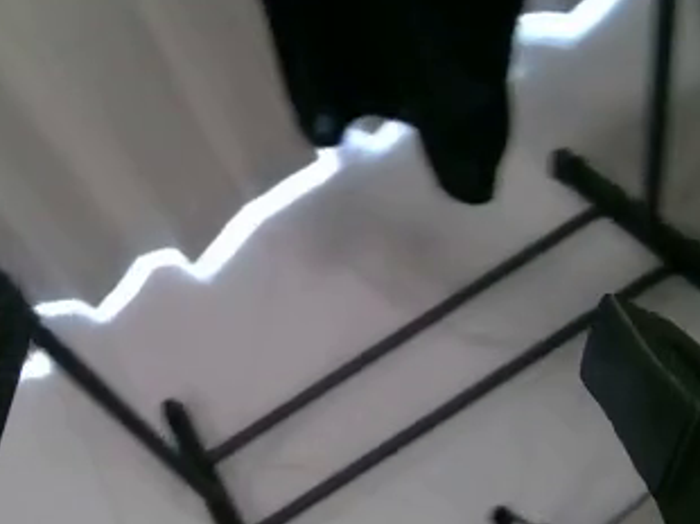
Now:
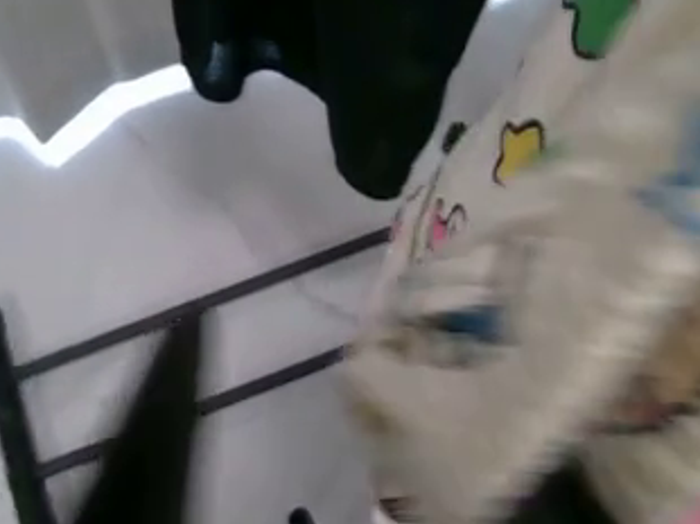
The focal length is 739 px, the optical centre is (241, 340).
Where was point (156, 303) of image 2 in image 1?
[320, 371]
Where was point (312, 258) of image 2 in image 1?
[456, 296]
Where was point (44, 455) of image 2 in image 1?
[249, 521]
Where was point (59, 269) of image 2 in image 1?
[229, 362]
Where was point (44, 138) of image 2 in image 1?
[194, 258]
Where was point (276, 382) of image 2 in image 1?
[447, 415]
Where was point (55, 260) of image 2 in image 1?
[224, 355]
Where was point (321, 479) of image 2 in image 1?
[514, 488]
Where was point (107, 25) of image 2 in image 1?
[228, 150]
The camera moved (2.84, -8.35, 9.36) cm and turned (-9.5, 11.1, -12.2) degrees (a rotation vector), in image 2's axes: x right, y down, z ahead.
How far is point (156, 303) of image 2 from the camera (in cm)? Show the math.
Match in image 1: (320, 371)
Lens distortion: small
Corrected for the turn = (320, 371) rotated by (9.5, -11.1, 12.2) degrees = (182, 249)
Shift in y = 249 − 303 = -54 px
Pixels from centre = 249 − 340 = -91 px
Depth = (focal length × move down − pixels from centre × move ahead) / shift = (739 × (-8.35) − (-91) × 9.36) / (-54) = (-6170.65 − (-851.76)) / (-54) = -5318.89 / (-54) = 98.5 cm
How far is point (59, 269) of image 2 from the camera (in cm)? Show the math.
Match in image 1: (229, 362)
Lens distortion: small
Corrected for the turn = (229, 362) rotated by (9.5, -11.1, 12.2) degrees = (92, 220)
Shift in y = 220 − 269 = -49 px
Pixels from centre = 220 − 340 = -120 px
Depth = (focal length × move down − pixels from centre × move ahead) / shift = (739 × (-8.35) − (-120) × 9.36) / (-49) = (-6170.65 − (-1123.2)) / (-49) = -5047.45 / (-49) = 103.0 cm
